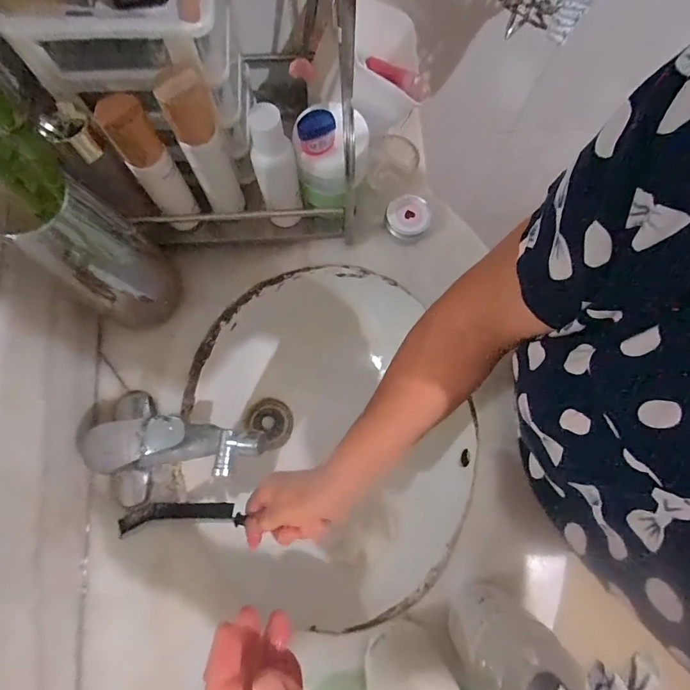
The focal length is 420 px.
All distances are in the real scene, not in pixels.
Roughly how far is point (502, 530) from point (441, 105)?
57.4 cm

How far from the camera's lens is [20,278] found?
37.8 centimetres

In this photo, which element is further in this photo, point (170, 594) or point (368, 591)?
point (368, 591)

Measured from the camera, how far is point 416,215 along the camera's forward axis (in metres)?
0.520

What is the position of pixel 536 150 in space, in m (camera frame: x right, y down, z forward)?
(0.299, -0.303, 0.659)

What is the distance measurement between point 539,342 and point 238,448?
0.904 feet

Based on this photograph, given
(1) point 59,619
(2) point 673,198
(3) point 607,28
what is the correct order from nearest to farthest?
1. (2) point 673,198
2. (1) point 59,619
3. (3) point 607,28

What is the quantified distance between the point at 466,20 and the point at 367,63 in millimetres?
119

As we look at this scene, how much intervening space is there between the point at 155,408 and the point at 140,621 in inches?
8.50

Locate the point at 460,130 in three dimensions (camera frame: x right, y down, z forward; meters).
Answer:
(0.179, -0.333, 0.653)

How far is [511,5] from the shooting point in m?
0.403

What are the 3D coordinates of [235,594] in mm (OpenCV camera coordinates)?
(-123, 280, 473)

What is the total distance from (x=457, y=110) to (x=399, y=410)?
18.89 inches

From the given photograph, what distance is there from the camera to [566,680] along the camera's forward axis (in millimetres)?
319

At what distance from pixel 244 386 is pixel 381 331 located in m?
0.213

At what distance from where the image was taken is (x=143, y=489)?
0.467 m

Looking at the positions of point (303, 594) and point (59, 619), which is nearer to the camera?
point (59, 619)

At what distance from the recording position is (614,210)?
0.212 meters

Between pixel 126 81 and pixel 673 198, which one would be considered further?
pixel 126 81

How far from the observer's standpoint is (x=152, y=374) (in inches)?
19.35

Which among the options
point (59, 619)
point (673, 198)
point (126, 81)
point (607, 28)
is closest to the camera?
point (673, 198)

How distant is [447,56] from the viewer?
521 mm

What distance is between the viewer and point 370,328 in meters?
0.638
